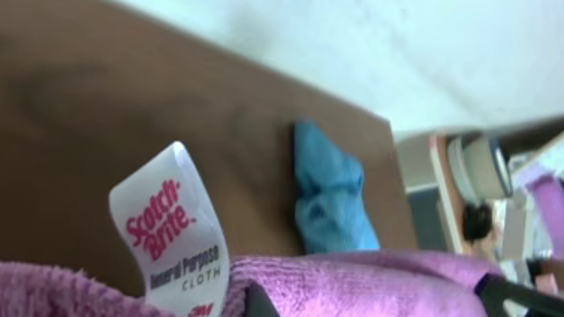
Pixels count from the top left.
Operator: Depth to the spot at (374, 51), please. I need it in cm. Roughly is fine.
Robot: around 70 centimeters
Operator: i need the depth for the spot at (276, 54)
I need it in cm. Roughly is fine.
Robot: around 62 centimeters
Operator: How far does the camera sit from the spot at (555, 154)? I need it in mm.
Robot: around 1559 millimeters
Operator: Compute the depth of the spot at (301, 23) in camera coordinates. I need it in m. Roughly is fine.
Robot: around 0.57 meters
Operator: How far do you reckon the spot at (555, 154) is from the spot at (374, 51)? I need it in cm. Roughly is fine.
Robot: around 111 centimeters
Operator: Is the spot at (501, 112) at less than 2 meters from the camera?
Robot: yes
